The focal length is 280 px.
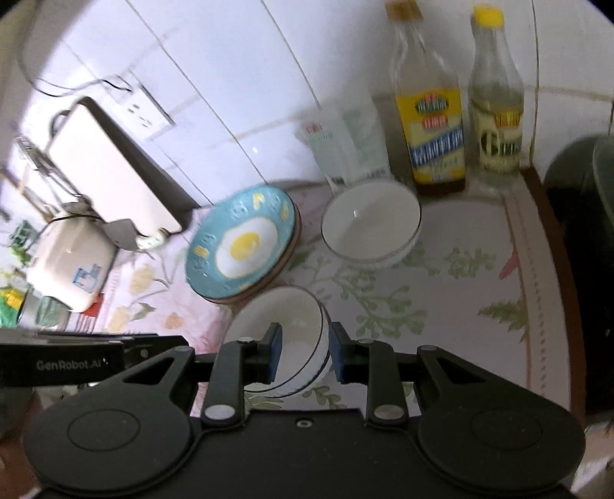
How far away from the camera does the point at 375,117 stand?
31.2 cm

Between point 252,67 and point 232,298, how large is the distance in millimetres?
299

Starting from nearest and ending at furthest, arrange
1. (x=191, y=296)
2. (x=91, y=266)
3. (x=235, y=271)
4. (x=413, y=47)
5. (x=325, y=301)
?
1. (x=413, y=47)
2. (x=325, y=301)
3. (x=235, y=271)
4. (x=191, y=296)
5. (x=91, y=266)

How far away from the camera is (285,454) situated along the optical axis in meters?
0.04

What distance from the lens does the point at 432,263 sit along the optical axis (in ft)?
1.02

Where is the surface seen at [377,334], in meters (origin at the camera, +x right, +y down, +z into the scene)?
(0.080, 0.077, 0.300)

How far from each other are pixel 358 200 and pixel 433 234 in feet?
0.34

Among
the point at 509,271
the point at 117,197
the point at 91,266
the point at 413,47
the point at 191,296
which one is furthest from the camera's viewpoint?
the point at 91,266

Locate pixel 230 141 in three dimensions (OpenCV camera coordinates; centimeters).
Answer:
(-11.8, -19.5, 41.8)

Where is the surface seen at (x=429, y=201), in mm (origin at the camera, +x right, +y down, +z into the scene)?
(169, -84, 354)

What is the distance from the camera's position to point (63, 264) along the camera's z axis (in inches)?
20.66

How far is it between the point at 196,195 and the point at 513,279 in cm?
56.4

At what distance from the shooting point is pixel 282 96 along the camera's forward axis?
333mm

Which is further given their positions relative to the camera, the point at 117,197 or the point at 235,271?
the point at 117,197

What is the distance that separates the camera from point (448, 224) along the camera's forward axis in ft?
1.07

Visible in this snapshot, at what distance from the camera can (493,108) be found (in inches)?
8.73

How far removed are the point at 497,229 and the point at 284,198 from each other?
29.6 centimetres

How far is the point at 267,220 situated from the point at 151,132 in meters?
0.26

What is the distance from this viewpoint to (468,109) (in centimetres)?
27.2

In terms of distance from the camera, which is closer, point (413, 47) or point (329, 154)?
point (413, 47)

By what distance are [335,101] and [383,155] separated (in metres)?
0.10

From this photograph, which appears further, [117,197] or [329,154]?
[117,197]

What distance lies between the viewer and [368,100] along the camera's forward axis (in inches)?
11.74
